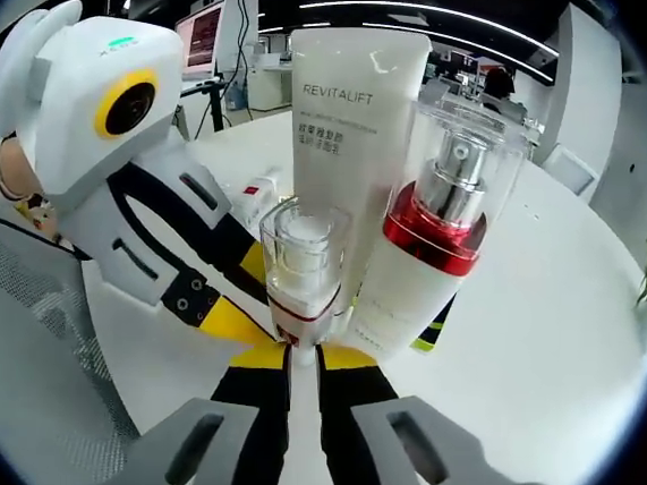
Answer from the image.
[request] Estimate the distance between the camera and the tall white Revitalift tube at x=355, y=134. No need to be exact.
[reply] 8 cm.
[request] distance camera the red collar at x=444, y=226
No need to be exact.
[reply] 7 cm.
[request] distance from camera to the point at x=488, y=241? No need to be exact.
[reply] 27 cm.
